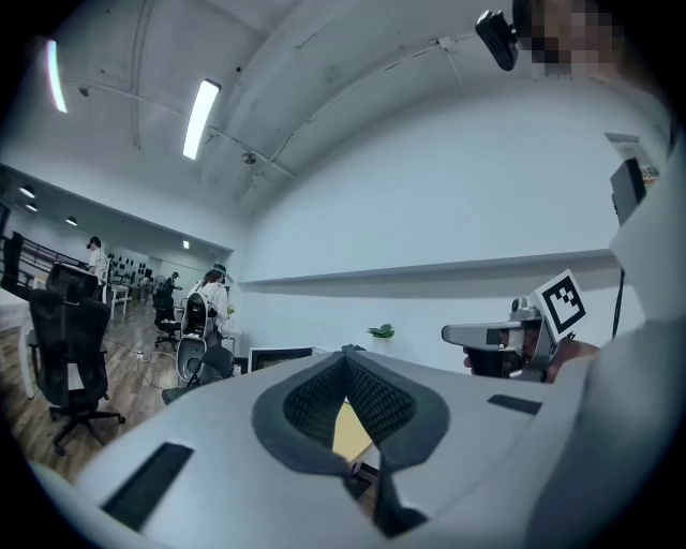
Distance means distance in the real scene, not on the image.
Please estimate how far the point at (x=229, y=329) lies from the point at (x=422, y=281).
Best guess: 2.35 m.
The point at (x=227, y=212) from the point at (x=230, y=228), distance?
~0.35 m
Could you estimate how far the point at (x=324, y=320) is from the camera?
Close to 1.33 m.
